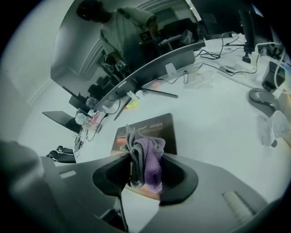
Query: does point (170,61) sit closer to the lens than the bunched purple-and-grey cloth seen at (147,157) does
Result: No.
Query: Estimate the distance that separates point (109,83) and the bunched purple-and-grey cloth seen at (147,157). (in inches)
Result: Just about 11.6 inches.
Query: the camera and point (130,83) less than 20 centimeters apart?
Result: No.
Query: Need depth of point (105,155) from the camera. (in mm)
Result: Its depth is about 254 millimeters.
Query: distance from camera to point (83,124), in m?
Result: Somewhere near 0.355 meters.
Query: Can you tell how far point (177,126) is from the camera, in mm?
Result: Looks like 152 millimeters.
